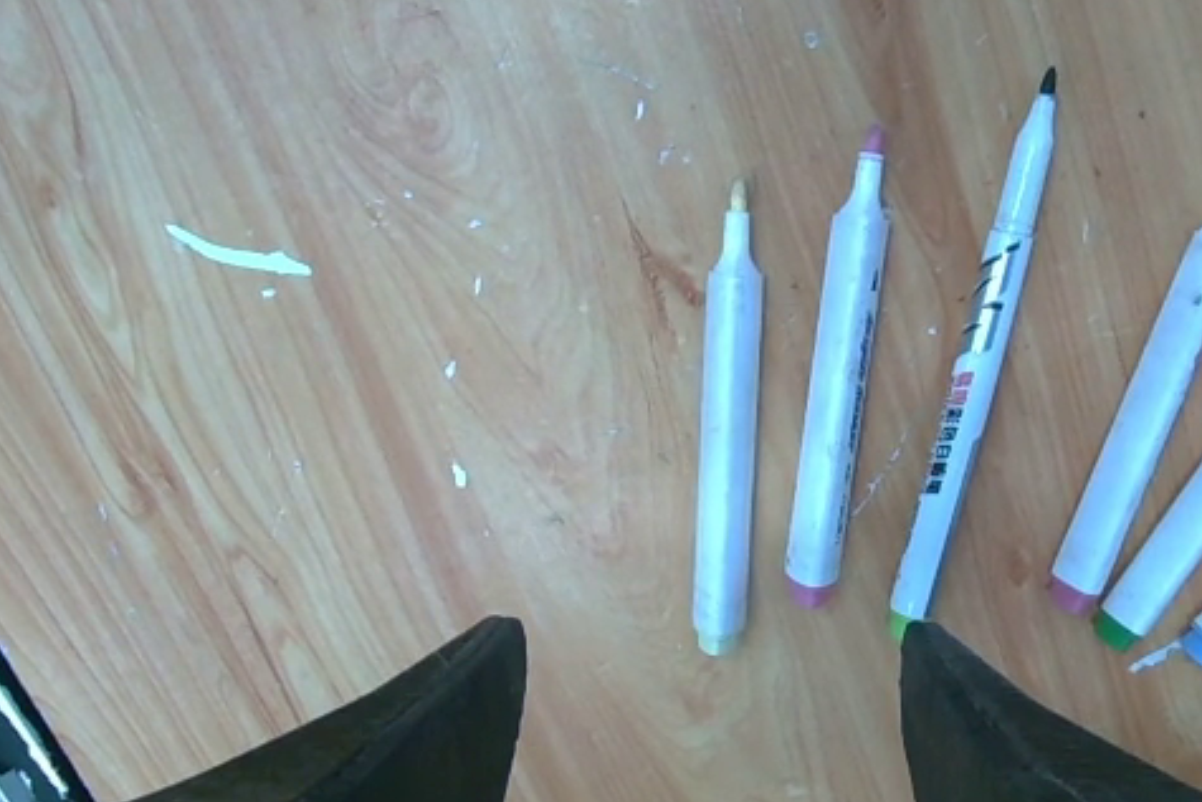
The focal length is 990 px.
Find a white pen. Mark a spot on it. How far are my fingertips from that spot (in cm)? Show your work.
Where the fingertips would meet: at (709, 647), depth ≈ 14.9 cm
White pen: at (727, 441), depth ≈ 23.1 cm
Ahead = object depth - fingertip depth = 23.1 - 14.9 = 8.2 cm
Right of the fingertips ≈ 0.1 cm
Down from the fingertips ≈ -3.7 cm
Straight-line distance = √(ahead² + right² + down²) = √(8.2² + 0.1² + (-3.7)²) = 9.0 cm
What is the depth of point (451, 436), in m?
0.24
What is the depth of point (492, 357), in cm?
23.5
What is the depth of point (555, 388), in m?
0.24
